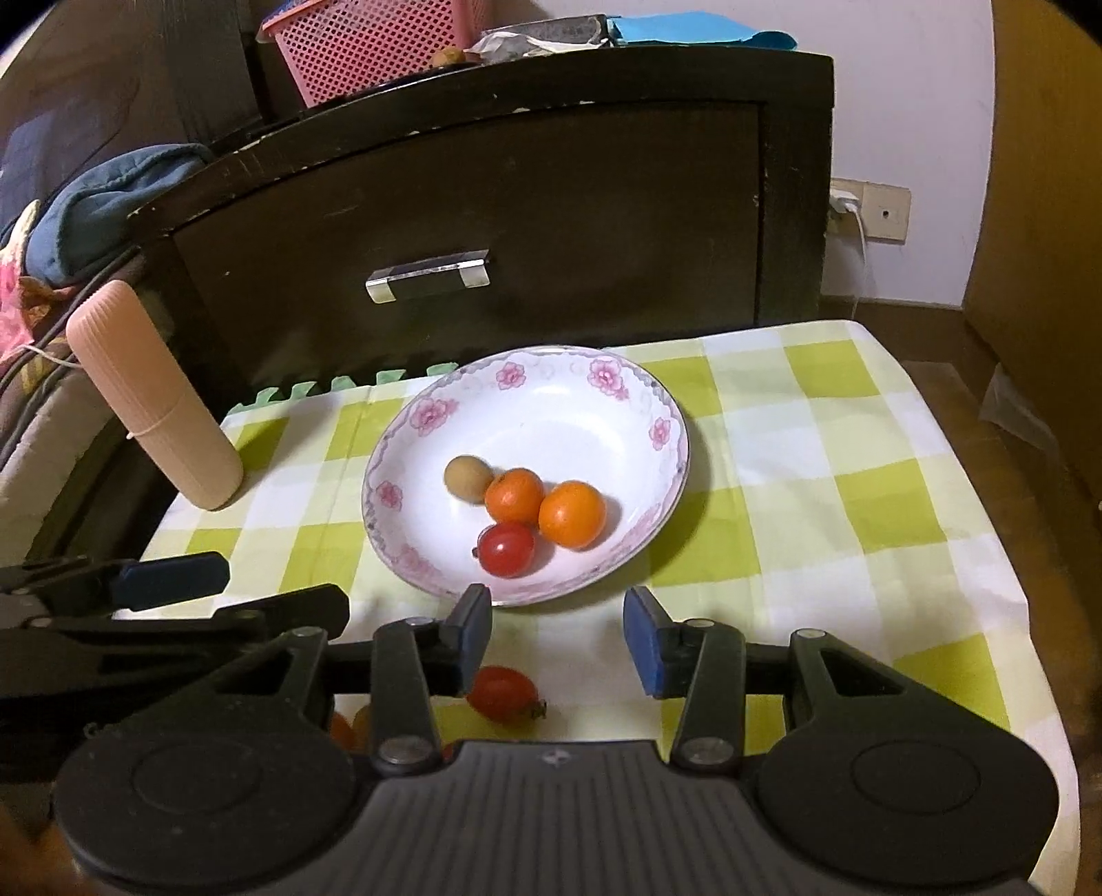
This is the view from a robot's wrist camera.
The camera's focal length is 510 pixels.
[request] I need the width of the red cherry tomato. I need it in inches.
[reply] Roughly 1.1 inches.
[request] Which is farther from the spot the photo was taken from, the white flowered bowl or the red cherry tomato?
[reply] The farther one is the white flowered bowl.
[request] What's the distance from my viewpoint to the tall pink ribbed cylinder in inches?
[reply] Approximately 10.1 inches.
